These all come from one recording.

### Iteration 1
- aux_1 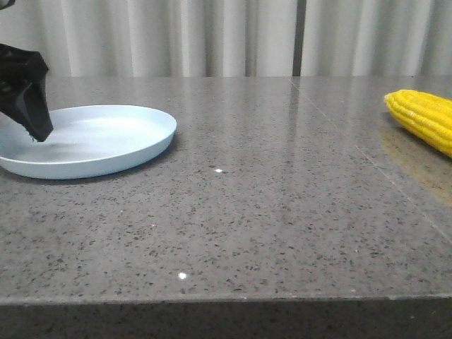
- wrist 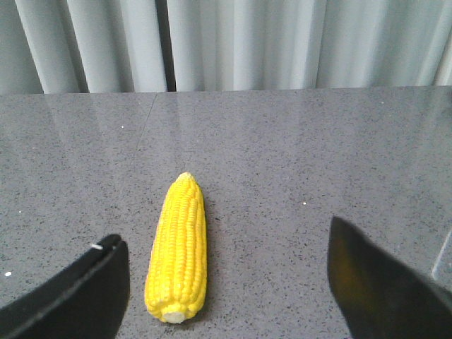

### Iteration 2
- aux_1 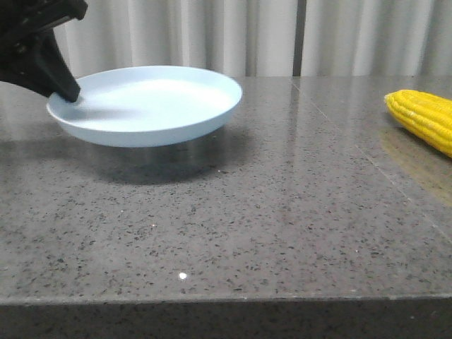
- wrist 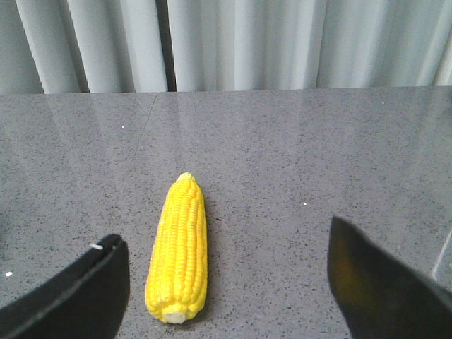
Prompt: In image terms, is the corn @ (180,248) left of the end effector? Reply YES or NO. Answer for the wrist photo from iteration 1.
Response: YES

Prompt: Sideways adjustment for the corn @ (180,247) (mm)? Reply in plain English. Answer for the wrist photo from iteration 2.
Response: That's 42 millimetres to the left.

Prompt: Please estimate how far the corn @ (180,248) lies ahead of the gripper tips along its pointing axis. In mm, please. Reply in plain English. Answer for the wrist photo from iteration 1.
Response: 158 millimetres forward.

